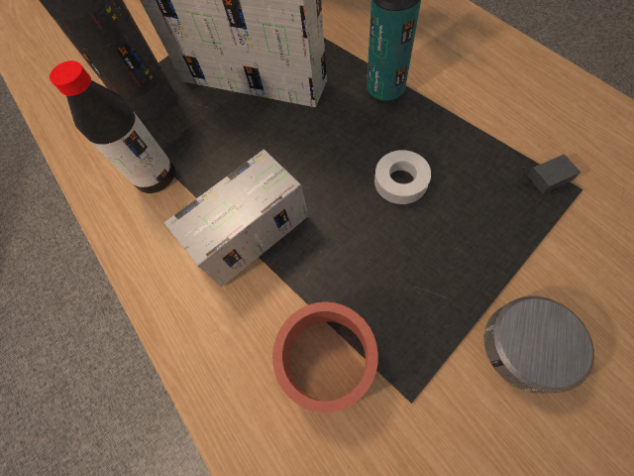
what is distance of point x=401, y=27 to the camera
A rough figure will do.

approx. 15 in

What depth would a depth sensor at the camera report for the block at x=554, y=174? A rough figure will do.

approx. 16 in

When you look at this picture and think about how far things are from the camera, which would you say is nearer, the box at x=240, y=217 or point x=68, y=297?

the box at x=240, y=217

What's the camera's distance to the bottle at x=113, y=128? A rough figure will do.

approx. 14 in

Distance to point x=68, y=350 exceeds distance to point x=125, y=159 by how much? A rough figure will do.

approx. 25 in

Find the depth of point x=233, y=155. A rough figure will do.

approx. 19 in

